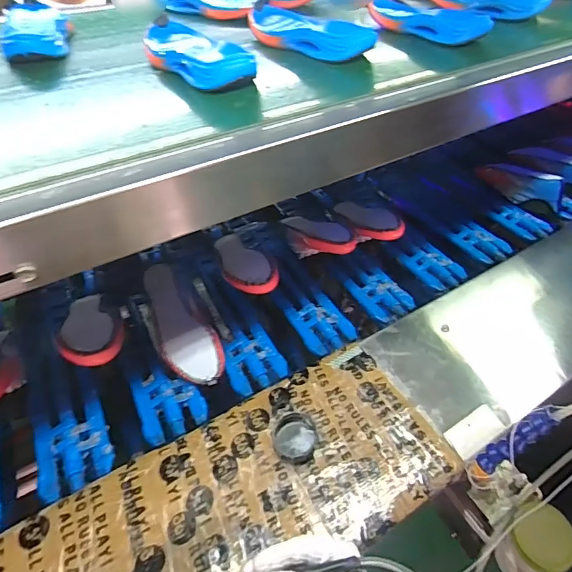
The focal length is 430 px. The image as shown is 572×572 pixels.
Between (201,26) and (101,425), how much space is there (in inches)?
27.16

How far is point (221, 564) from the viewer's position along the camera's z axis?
1.790ft

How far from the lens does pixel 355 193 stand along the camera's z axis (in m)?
1.040

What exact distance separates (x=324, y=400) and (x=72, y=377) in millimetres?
419

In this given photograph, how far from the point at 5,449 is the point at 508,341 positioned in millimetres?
1144

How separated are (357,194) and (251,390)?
0.551 meters

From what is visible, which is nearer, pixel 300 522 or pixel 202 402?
pixel 300 522

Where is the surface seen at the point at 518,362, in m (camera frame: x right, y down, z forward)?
(0.648, 0.209, 1.159)

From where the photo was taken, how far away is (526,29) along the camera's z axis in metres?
0.786

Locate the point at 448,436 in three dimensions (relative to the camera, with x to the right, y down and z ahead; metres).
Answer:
(0.236, 0.213, 0.627)

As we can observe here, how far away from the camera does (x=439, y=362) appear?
0.697 metres

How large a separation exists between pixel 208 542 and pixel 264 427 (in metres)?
0.142

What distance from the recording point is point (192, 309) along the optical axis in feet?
2.545

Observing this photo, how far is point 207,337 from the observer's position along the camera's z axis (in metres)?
0.751

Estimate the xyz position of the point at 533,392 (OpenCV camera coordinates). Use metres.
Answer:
(0.667, 0.283, 1.130)

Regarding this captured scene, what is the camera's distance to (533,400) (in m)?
1.130

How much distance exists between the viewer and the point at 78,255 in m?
0.739

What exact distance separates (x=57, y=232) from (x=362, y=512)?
59.9 cm

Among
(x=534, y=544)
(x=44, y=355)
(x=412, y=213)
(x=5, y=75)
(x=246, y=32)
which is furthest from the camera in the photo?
(x=412, y=213)

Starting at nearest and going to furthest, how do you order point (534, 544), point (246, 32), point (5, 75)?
point (534, 544)
point (5, 75)
point (246, 32)

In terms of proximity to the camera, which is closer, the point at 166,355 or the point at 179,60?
the point at 179,60

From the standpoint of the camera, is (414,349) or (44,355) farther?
(44,355)

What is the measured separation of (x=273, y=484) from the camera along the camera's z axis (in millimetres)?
594
